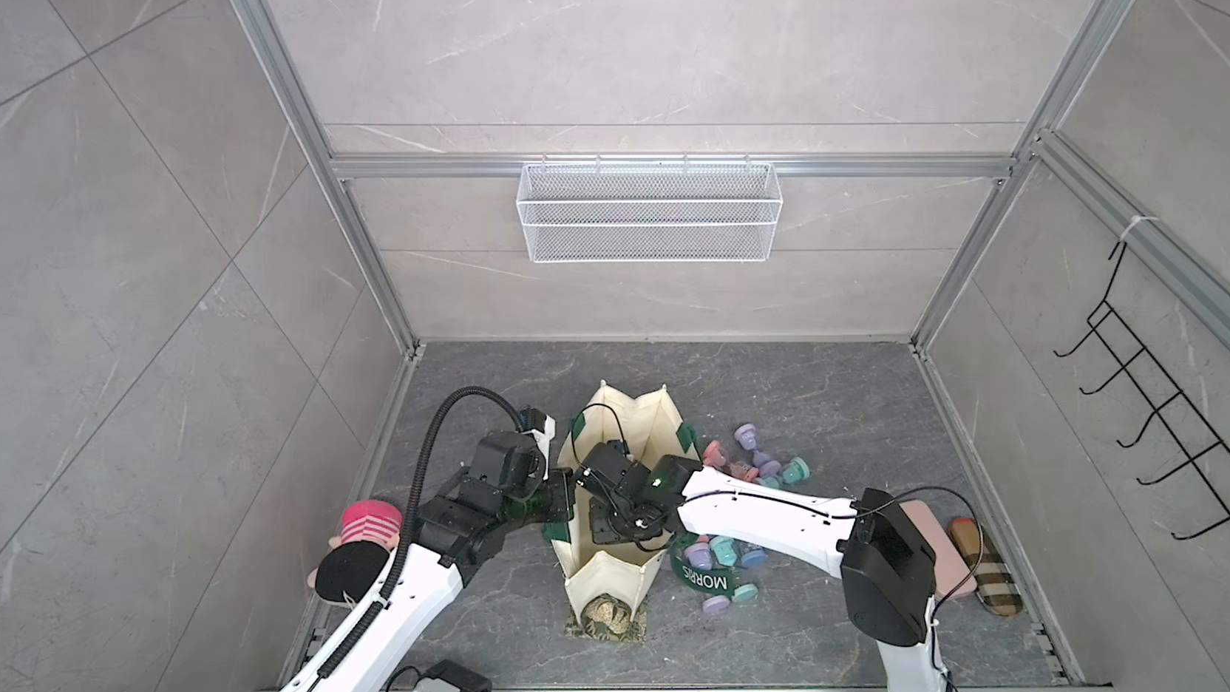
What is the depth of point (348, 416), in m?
1.02
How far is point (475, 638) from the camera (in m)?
0.83
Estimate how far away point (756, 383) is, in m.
1.16
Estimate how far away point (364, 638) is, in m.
0.45
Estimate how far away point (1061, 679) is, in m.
0.81
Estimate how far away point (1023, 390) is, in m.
0.97
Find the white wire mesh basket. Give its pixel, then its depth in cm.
(738, 214), 91.1 cm
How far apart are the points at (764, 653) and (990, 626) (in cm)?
36.2
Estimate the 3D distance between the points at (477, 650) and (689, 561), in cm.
35.5
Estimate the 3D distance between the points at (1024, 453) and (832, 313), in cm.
45.7
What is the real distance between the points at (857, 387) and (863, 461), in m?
0.19
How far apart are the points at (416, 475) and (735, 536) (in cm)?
33.6
